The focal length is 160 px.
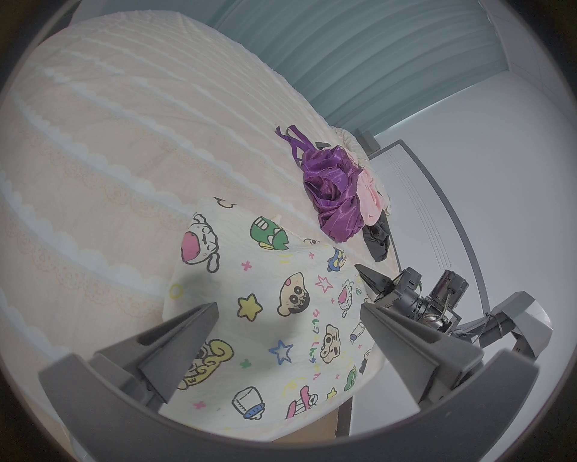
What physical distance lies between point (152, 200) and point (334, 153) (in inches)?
13.03

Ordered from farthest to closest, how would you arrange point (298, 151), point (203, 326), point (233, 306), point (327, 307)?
point (298, 151) → point (327, 307) → point (233, 306) → point (203, 326)

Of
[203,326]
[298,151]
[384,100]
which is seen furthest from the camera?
[384,100]

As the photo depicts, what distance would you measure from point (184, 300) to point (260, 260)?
0.224 ft

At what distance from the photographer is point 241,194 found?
190 millimetres

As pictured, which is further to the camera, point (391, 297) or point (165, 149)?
point (391, 297)

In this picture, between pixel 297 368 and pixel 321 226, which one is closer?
pixel 297 368

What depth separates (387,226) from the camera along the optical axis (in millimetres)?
495

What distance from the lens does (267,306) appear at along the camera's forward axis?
12.2 cm

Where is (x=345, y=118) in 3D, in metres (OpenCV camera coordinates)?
(0.567, -1.112, 1.273)

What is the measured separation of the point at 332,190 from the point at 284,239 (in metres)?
0.178

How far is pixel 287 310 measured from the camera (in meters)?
0.135

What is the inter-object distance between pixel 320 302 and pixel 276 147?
29.2 centimetres

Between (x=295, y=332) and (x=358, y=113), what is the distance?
5.827 feet

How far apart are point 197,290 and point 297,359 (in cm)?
11.0

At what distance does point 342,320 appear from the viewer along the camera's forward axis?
0.608 ft

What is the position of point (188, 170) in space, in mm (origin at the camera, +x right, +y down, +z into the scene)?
(-109, -67, 147)

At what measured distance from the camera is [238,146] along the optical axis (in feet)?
0.713

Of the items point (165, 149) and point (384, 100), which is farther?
point (384, 100)

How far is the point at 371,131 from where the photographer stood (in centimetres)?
135.9

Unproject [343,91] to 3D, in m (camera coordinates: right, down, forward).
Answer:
(0.467, -1.186, 1.004)

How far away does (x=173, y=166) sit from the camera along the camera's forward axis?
0.440ft

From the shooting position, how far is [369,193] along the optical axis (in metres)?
0.407
